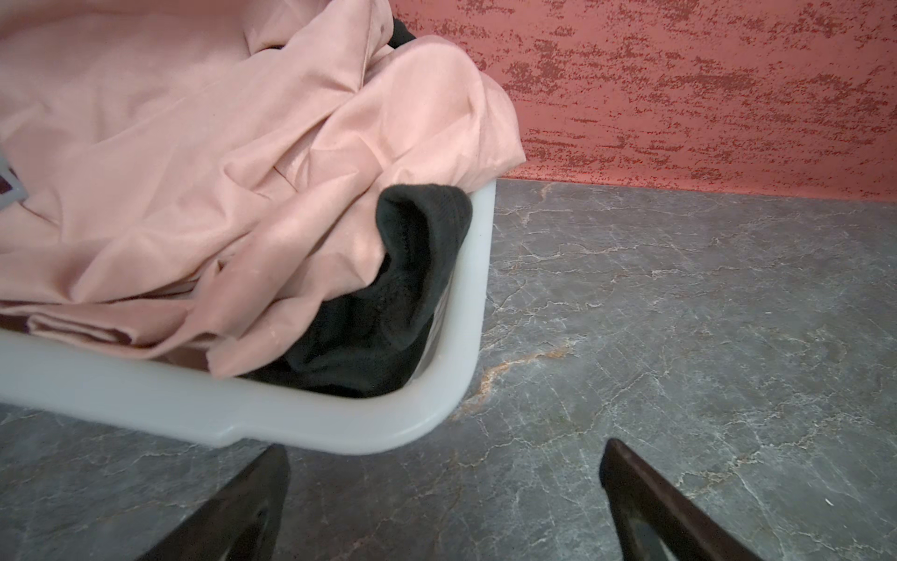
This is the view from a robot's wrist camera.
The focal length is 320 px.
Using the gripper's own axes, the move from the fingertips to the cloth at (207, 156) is 11 cm to the left, 7 cm up and 10 cm forward.
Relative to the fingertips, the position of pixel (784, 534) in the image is lower.
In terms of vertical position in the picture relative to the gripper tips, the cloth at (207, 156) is further up.
